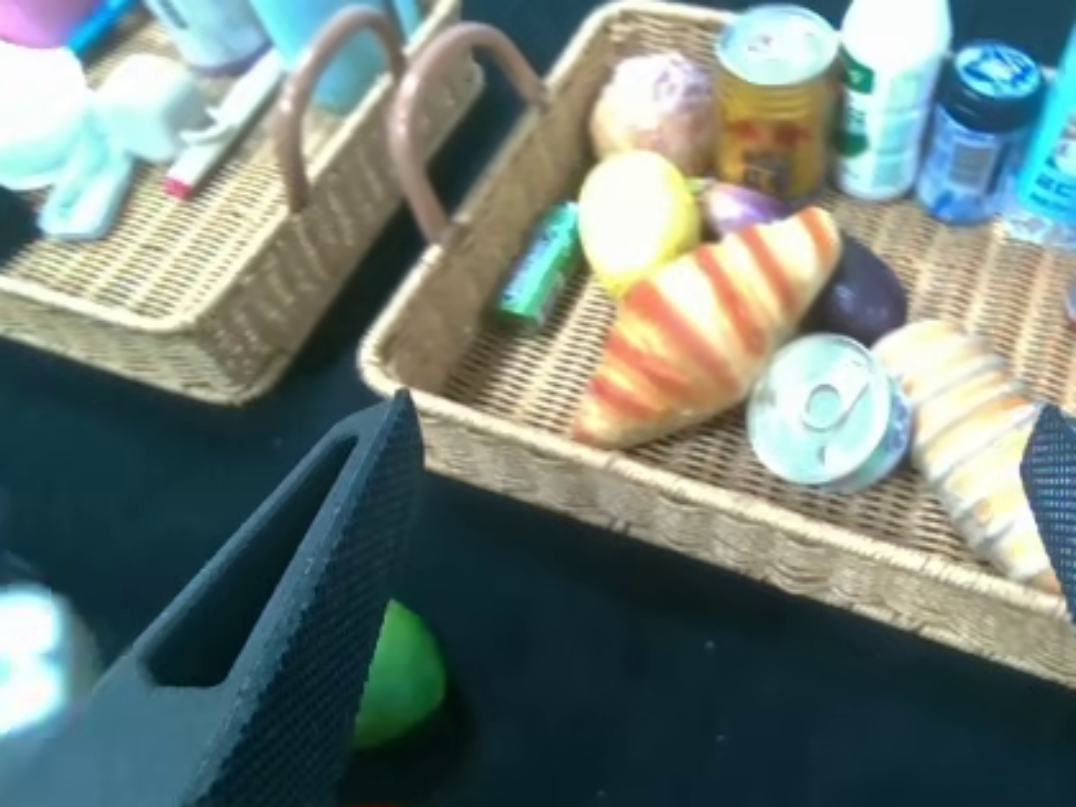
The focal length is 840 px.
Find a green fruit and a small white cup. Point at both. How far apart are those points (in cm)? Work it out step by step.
Green fruit: at (400, 700), depth ≈ 32.7 cm
Small white cup: at (149, 101), depth ≈ 50.4 cm
Offset across the image ≈ 38.0 cm
Depth offset = 50.4 − 32.7 = 17.7 cm
Total distance = √(offset across the image² + depth offset²) = √(38.0² + 17.7²) = 41.9 cm
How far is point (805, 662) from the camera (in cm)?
36.5
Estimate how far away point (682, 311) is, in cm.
36.6
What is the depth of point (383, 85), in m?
0.47
